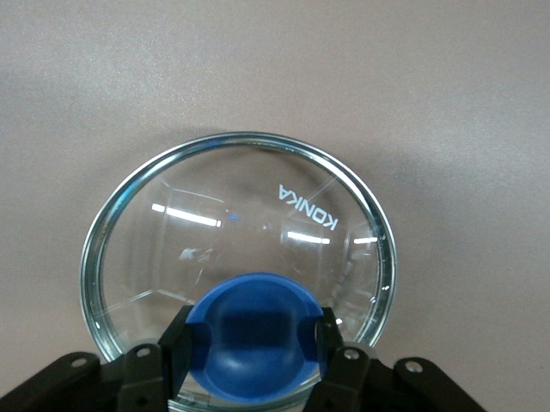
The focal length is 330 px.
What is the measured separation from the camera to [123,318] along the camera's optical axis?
0.710 ft

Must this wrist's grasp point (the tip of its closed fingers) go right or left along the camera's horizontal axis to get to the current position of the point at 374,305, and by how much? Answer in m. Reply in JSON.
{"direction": "right", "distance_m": 0.069}

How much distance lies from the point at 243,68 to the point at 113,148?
0.090 metres

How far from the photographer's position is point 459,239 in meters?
0.227

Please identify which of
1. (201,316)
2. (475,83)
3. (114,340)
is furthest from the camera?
(475,83)

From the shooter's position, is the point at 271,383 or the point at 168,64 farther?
the point at 168,64

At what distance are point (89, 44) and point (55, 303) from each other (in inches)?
6.42

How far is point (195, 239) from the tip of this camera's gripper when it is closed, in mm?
71

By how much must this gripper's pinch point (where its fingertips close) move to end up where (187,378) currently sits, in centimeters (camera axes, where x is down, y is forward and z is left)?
(4.2, 4.0, 4.5)

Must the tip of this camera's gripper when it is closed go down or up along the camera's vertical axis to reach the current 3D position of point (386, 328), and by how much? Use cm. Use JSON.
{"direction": "down", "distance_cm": 2.4}

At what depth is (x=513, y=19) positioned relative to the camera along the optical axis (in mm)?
196

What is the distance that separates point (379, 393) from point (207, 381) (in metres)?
0.072

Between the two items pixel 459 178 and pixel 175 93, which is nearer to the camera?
pixel 175 93

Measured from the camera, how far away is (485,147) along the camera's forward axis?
0.701 feet

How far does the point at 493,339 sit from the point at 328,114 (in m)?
0.210

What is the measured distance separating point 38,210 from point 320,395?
0.662ft

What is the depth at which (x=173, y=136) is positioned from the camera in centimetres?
19.8

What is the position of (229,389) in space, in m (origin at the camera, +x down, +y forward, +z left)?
(0.077, 0.142, 0.020)

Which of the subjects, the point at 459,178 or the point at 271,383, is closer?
the point at 271,383

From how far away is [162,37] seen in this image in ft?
0.607

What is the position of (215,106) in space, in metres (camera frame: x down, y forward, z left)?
(-0.061, 0.196, 0.037)

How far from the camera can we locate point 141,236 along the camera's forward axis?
0.666 feet

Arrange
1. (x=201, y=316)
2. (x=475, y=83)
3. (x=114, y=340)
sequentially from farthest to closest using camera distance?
(x=475, y=83), (x=114, y=340), (x=201, y=316)

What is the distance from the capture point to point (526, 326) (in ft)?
0.815

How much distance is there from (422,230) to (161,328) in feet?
0.609

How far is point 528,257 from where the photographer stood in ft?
0.770

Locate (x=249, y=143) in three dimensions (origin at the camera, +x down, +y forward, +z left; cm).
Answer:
(-3.5, 17.6, 1.5)
